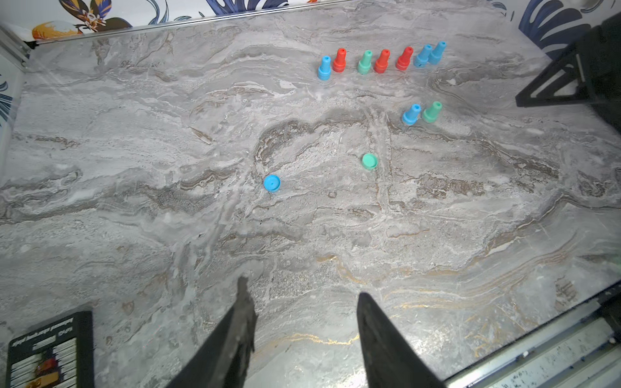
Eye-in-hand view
> Robot, how far are your fingertips from the green cap at 430,115?
a) 41.9 centimetres
b) 112.4 centimetres
c) 68.6 centimetres
d) 25.6 centimetres
a)
